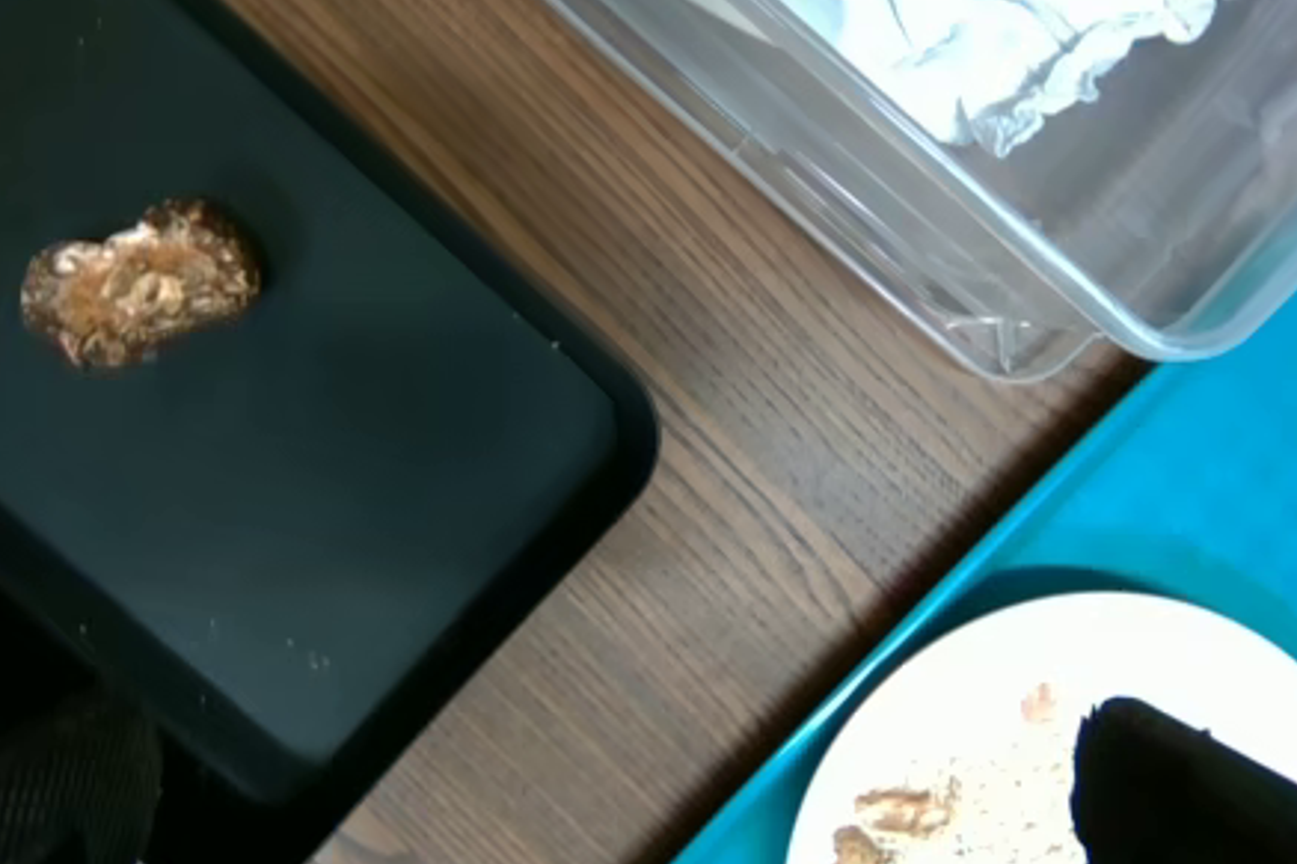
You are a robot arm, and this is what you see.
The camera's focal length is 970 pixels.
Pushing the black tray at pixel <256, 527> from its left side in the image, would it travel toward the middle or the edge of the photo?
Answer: The middle
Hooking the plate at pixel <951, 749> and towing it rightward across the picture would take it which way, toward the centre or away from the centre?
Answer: Away from the centre
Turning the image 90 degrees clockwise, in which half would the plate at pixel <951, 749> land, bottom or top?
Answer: Bottom
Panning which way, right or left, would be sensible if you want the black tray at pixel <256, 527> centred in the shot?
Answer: Left
